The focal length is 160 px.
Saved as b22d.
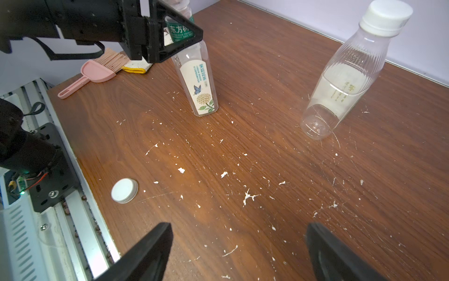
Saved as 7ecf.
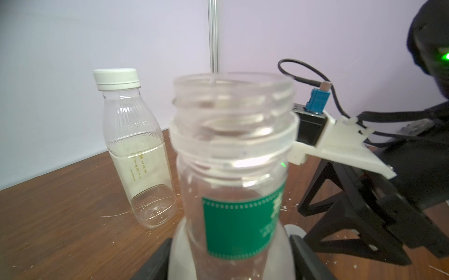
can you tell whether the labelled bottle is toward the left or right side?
Left.
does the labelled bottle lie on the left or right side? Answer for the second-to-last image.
Right.
